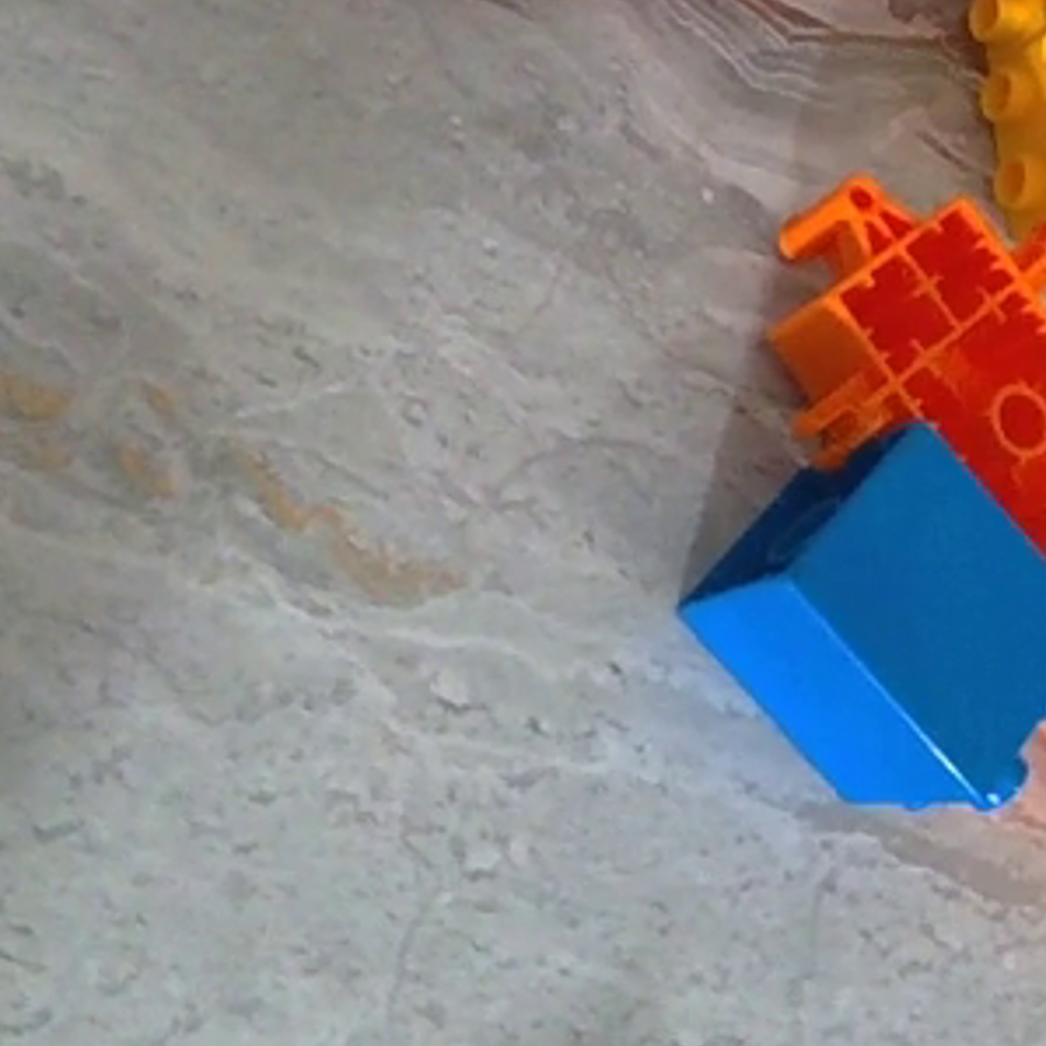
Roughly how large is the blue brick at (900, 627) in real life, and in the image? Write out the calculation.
Real span: about 4.9 cm
Opposite edges: (782, 497), (1024, 764)
Span in the image = sqrt((1024 - 782)^2 + (764 - 497)^2) = 360 px
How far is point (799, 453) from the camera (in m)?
0.21
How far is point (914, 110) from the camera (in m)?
0.24
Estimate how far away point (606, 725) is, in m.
0.18
